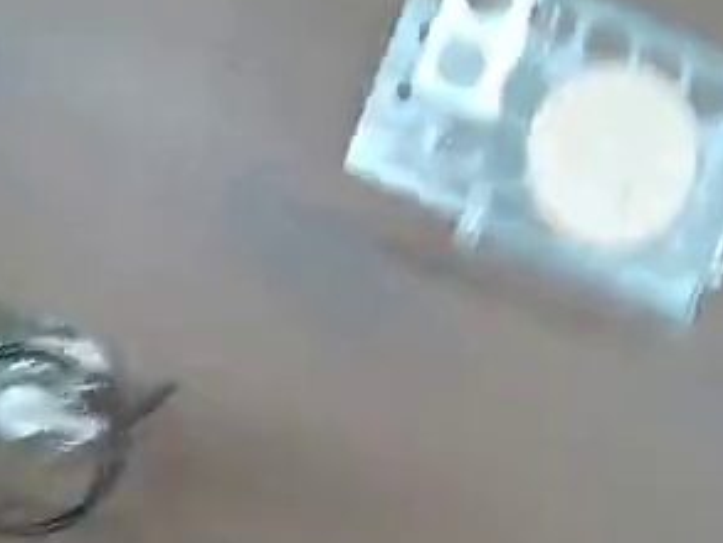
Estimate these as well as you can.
(1) The spot at pixel (230, 48) is how far from the camera, in centimetres? Answer in a sentence.
Solution: It's roughly 51.3 cm from the lens.
(2) What's the z-distance of the spot at pixel (489, 408) from the camera, in centimetres? Tell me briefly.
Solution: 55.8 cm from the camera.
(3) please estimate depth for the spot at pixel (410, 351)
(in centimetres) Tell me briefly.
Solution: 54.5 cm from the camera.
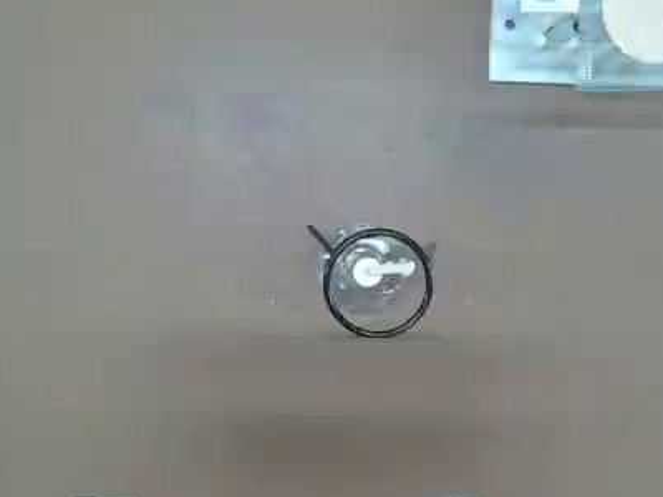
(4) The spot at pixel (473, 395) is how far from the camera, in centimetres? Answer in a sentence.
Solution: It's roughly 60.9 cm from the lens.
(5) What's the z-distance of the spot at pixel (370, 67) from the camera, in centimetres? Tell me briefly.
Solution: 59.0 cm from the camera.
(6) please estimate depth for the spot at pixel (189, 188)
(in centimetres) Tell me briefly.
Solution: 59.3 cm from the camera.
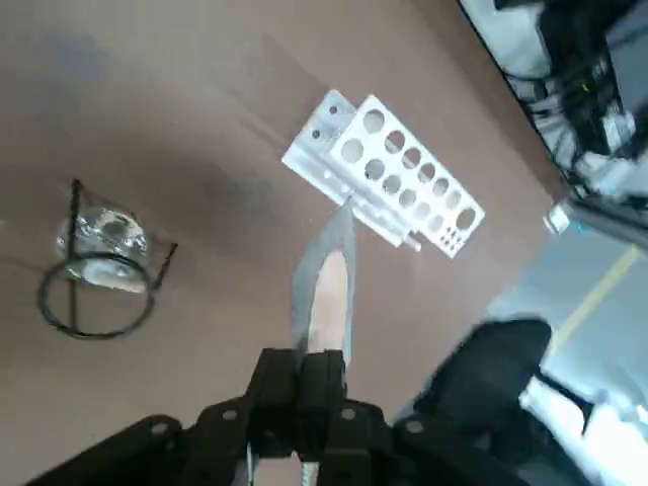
(7) The spot at pixel (570, 379) is how far from the camera, in centimetres? Answer in a sentence.
Solution: It's roughly 284.0 cm from the lens.
(8) What's the z-distance of the spot at pixel (58, 81) from the camera, in centimetres? Tell me briefly.
Solution: 34.1 cm from the camera.
(9) please estimate depth for the spot at pixel (408, 318)
(in centimetres) Tell me briefly.
Solution: 65.1 cm from the camera.
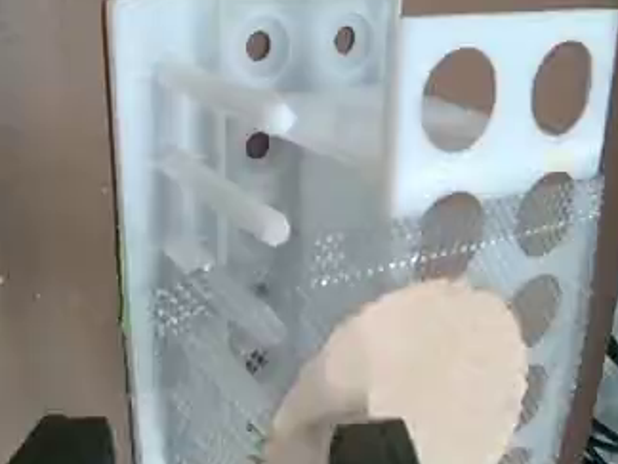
(10) The spot at pixel (473, 151) is how far from the camera, in centimetres? Answer in a sentence.
Solution: It's roughly 17.0 cm from the lens.
(11) What's the z-distance of the spot at pixel (369, 329) from the camera, in centimetres? Tell me briefly.
Solution: 16.9 cm from the camera.
(12) please estimate depth for the spot at pixel (317, 367)
(in centimetres) Tell me briefly.
Solution: 16.4 cm from the camera.
